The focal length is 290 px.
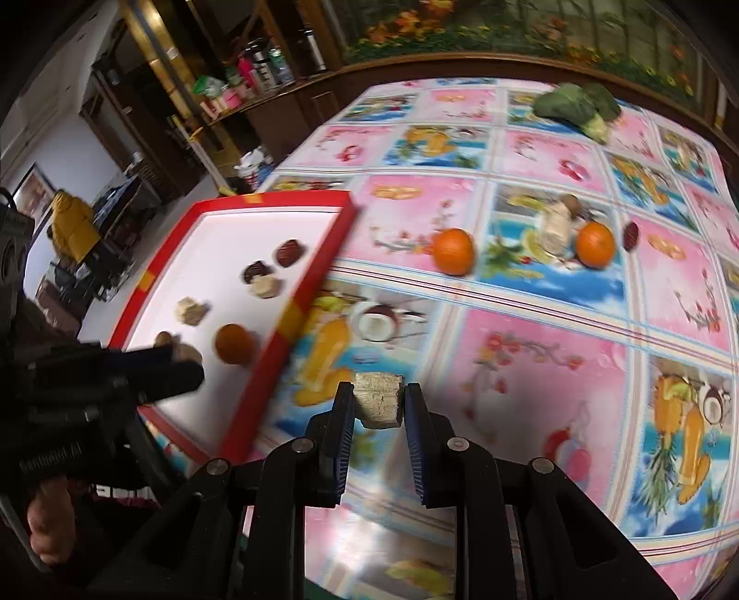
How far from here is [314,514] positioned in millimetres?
145

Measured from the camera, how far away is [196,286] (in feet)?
0.897

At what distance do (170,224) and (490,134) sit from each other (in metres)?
3.285

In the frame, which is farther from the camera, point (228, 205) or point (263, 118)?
point (263, 118)

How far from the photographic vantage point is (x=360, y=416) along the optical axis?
118 millimetres

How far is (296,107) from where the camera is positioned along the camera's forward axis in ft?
3.664

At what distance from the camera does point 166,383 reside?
11.1cm

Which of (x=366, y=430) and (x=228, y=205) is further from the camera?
(x=228, y=205)

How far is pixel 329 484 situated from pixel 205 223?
0.400 m

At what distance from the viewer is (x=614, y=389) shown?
0.130 metres

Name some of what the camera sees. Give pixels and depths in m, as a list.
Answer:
- crumbly beige chunk [379, 399]: 0.115 m
- tablecloth [530, 369]: 0.157 m

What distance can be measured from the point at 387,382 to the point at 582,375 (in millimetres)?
129

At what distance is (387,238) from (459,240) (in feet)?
0.257

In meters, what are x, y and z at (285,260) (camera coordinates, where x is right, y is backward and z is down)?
(-0.082, -0.244, -0.052)

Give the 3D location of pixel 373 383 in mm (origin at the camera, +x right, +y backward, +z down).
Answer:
(-1, -118, 28)

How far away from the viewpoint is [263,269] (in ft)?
0.787

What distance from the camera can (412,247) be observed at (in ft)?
0.760

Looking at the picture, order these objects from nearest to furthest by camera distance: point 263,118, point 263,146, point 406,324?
point 406,324
point 263,118
point 263,146
